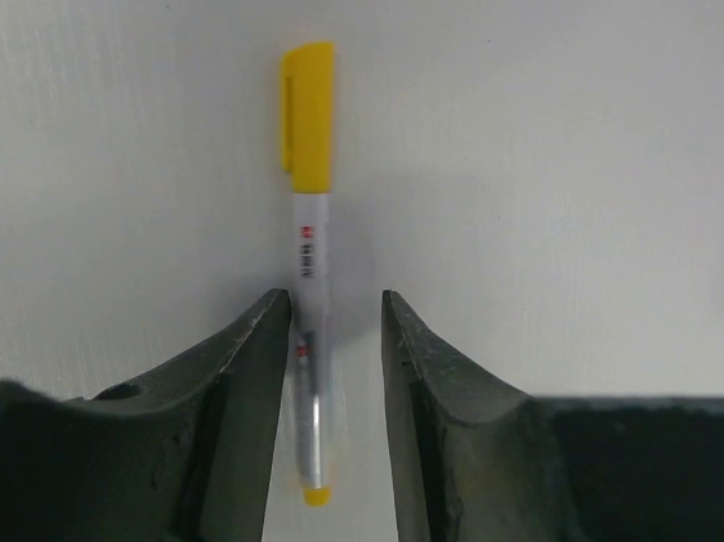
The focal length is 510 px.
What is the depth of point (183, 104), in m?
0.13
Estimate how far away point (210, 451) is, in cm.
7.7
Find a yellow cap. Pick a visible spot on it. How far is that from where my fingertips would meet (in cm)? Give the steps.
Where the fingertips would meet: pixel (358, 304), depth ≈ 14.9 cm
Yellow cap: pixel (308, 66), depth ≈ 13.8 cm
Ahead = object depth - fingertip depth = 13.8 - 14.9 = -1.1 cm
Right of the fingertips ≈ -1.4 cm
Down from the fingertips ≈ -6.6 cm
Total distance = √(ahead² + right² + down²) = √((-1.1)² + (-1.4)² + (-6.6)²) = 6.8 cm
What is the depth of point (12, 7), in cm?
11.4
